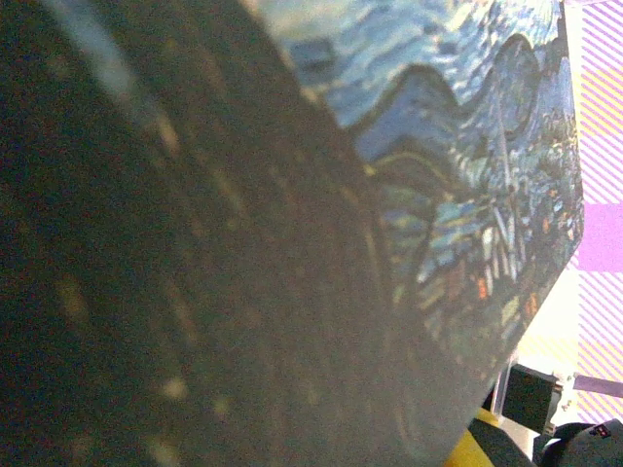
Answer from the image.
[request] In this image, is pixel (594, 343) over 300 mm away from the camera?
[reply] yep
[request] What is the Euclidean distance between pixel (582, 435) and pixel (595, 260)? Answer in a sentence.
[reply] My estimate is 363 mm.
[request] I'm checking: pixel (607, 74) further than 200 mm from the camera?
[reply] yep
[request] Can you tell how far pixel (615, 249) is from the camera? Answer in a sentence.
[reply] The depth is 477 mm.
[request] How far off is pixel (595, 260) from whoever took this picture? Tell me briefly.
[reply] Looks like 485 mm.
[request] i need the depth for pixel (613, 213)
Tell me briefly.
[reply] Estimated at 480 mm.
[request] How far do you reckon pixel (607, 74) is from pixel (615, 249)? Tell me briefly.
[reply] Just about 227 mm.
